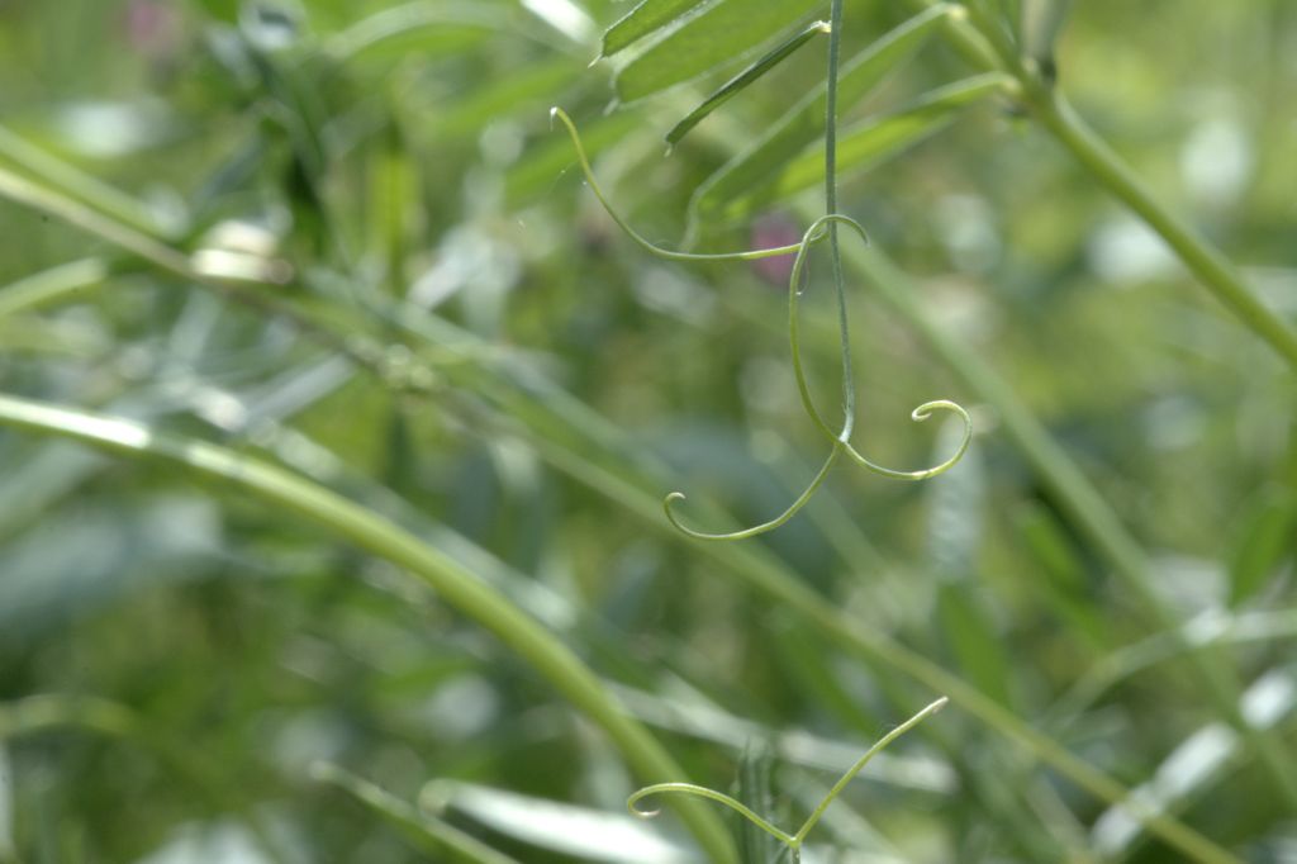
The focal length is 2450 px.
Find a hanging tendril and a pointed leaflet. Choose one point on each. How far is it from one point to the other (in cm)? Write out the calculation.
Hanging tendril: at (799, 371), depth ≈ 14.4 cm
Pointed leaflet: at (869, 143), depth ≈ 19.2 cm
Difference across the image ≈ 2.1 cm
Depth difference = 19.2 − 14.4 = 4.8 cm
Distance = √(difference across the image² + depth difference²) = √(2.1² + 4.8²) = 5.2 cm
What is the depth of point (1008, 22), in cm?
17.9
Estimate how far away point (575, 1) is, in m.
0.243
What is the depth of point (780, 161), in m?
0.182
